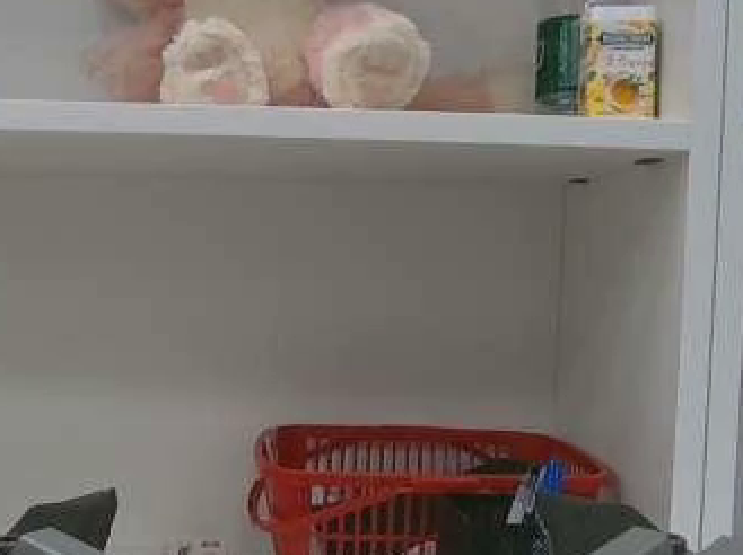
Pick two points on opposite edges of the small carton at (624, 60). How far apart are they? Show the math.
Physical size: about 4.5 cm
Edge pixels: (582, 59), (655, 62)
Size in the image = sqrt((655 - 582)^2 + (62 - 59)^2) = 73 px
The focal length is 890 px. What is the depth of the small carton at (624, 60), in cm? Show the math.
Depth = focal length * physical size / size in the image = 890 * 4.5 / 73 = 54.9 cm
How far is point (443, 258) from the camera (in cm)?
76.2
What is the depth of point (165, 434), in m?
0.764
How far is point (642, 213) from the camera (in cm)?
59.1
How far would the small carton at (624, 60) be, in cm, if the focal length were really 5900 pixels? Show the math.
Depth = focal length * physical size / size in the image = 5900 * 4.5 / 73 = 363.7 cm
